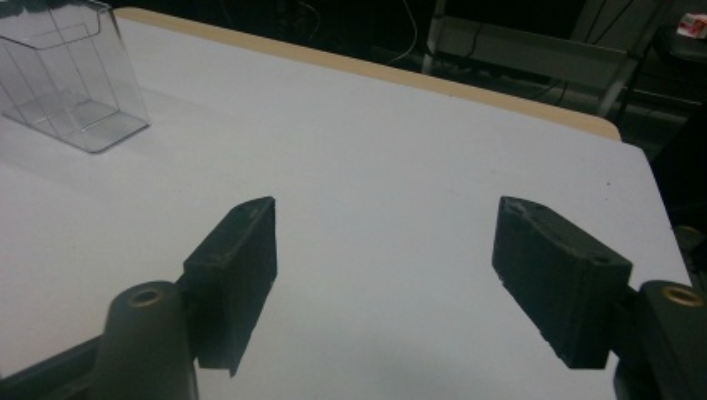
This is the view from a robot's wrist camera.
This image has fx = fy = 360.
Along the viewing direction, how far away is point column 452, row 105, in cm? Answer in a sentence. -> Relative to the camera, point column 452, row 105 sits at a depth of 39.8 cm.
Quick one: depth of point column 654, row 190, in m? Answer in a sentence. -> Point column 654, row 190 appears at a camera distance of 0.314 m.
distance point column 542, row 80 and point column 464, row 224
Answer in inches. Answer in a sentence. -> Measured in 3D, the distance from point column 542, row 80 to point column 464, row 224 is 74.4 in.
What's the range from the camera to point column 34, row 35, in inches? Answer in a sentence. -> The z-distance from the camera to point column 34, row 35 is 9.7 in.
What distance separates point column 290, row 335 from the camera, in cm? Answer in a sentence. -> The depth of point column 290, row 335 is 19.6 cm.
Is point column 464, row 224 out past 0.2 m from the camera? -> yes
